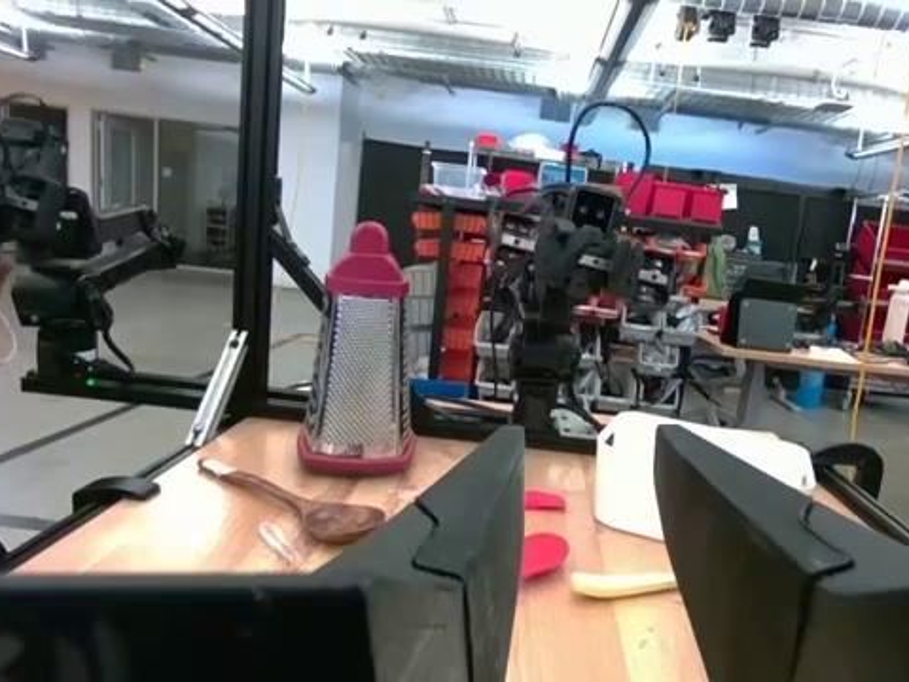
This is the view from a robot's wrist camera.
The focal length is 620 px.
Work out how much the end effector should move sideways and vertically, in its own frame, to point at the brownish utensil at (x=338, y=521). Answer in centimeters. left by 16.8 and down by 25.8
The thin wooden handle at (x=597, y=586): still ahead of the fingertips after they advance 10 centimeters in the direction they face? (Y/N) Y.
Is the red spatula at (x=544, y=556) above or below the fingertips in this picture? Below.
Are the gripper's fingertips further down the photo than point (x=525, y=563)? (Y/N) N.
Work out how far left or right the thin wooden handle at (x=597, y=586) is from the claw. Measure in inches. right by 1.6
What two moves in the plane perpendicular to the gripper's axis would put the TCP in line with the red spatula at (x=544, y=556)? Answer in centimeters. right by 0.3 and down by 28.5
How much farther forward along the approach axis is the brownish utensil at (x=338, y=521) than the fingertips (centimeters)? 32.7
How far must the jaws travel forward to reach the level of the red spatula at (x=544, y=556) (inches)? 12.6
